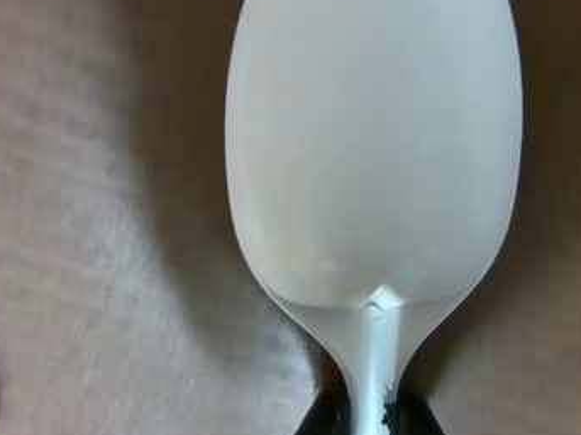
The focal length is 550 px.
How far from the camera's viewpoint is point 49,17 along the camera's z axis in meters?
0.068

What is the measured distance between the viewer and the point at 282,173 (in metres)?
0.071

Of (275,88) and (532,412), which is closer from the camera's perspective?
(275,88)

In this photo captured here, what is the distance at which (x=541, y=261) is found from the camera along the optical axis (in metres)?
0.077

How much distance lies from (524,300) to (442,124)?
0.034 metres

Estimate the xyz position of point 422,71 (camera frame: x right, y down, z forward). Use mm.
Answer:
(15, -17, 63)

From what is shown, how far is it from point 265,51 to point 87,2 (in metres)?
0.021

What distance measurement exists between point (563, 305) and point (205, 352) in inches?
2.28

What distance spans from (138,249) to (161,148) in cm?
1.7

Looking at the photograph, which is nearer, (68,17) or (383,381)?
(68,17)

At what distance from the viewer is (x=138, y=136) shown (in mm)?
74

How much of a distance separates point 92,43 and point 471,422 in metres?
0.085

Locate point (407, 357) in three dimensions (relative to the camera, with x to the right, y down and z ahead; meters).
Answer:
(0.019, 0.023, 0.087)

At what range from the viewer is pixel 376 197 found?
7.0 cm

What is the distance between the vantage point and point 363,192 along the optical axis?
7.0cm

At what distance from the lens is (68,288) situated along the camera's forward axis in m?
0.088

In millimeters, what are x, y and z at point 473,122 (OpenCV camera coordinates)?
(23, -12, 66)

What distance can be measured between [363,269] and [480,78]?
0.097 ft

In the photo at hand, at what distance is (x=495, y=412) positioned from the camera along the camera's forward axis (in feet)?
0.308

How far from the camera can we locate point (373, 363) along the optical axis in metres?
0.087
